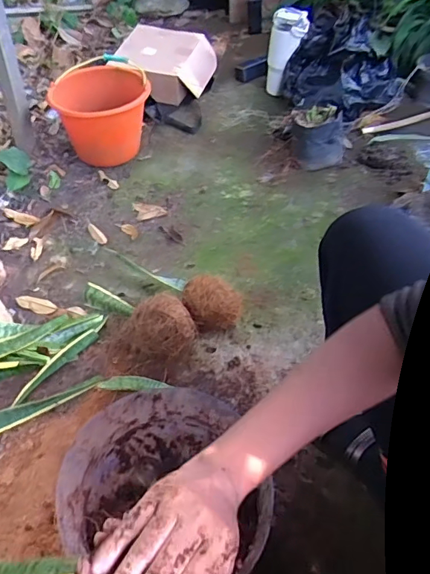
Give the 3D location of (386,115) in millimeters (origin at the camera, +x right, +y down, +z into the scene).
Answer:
(473, -474, 1363)

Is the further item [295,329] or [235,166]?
[235,166]

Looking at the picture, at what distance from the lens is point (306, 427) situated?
44.0cm

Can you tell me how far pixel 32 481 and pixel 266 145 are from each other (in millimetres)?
1014

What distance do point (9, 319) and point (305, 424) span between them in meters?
0.76

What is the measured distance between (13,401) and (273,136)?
966mm

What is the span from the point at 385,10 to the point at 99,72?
2.772ft

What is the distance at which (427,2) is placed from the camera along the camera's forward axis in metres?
1.36

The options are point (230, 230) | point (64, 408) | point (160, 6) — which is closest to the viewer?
point (64, 408)

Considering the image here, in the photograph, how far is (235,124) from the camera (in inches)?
55.97

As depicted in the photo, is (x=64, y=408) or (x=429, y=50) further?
(x=429, y=50)

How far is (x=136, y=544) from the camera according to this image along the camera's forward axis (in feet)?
1.08

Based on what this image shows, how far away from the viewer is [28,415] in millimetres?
853

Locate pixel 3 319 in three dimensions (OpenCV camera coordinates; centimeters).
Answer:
(-45.1, 6.9, 99.9)

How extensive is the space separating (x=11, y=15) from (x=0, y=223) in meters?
0.94

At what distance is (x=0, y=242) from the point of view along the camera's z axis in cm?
113.4

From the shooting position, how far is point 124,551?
0.34 metres

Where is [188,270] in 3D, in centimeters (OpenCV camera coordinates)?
(-6.0, -3.6, 107.0)

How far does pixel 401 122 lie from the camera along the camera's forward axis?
135.2cm

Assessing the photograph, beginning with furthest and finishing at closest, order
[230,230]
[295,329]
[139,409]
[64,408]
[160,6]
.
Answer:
[160,6] > [230,230] > [295,329] > [64,408] > [139,409]

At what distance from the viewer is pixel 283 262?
107.5cm

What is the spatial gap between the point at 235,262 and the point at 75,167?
1.911 feet

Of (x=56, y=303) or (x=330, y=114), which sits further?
(x=330, y=114)
